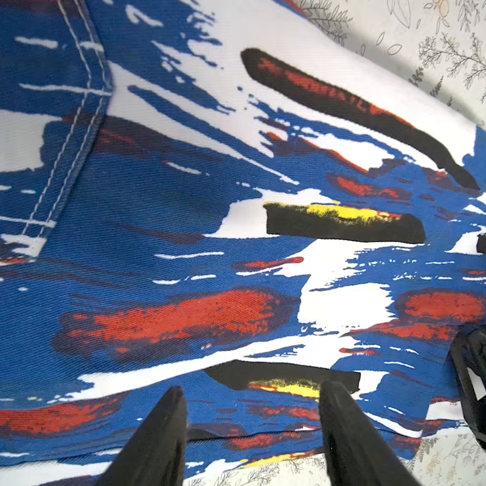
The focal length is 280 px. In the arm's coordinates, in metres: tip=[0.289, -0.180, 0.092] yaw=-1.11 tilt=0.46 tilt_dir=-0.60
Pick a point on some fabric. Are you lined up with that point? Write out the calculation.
Fabric: pixel (298, 222)
Spot straight below the gripper: (196, 296)
Error right in the picture ≈ 0.061 m
Error up in the picture ≈ 0.038 m
Picture right, in the arm's axes = (cos(yaw), sin(yaw)) = (cos(-1.11), sin(-1.11)) = (0.445, -0.896)
Picture up, in the arm's axes = (-sin(yaw), cos(yaw)) = (0.896, 0.445)
Move = error right · picture right + error up · picture up = 0.061 · (0.445, -0.896) + 0.038 · (0.896, 0.445) = (0.061, -0.038) m
Target = tip + move = (0.289, -0.180) + (0.061, -0.038) = (0.350, -0.218) m
Length of the move = √(0.061² + (-0.038)²) = 0.072 m
Lined up (within 0.02 m)? 0.072 ≥ 0.02, so no
